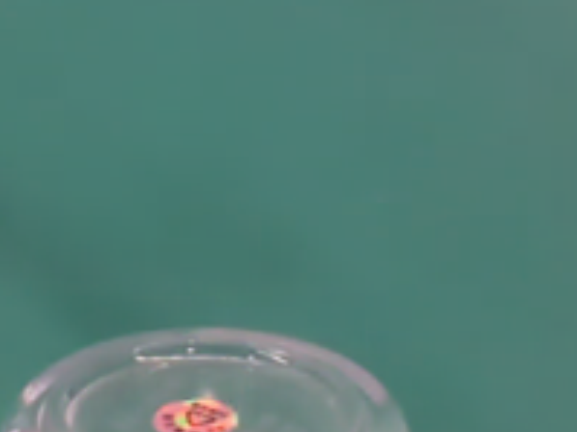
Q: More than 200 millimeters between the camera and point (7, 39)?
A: yes
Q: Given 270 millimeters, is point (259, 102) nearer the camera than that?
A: no
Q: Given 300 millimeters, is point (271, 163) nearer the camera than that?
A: no
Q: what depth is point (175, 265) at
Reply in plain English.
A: The range from the camera to point (175, 265) is 448 millimeters.
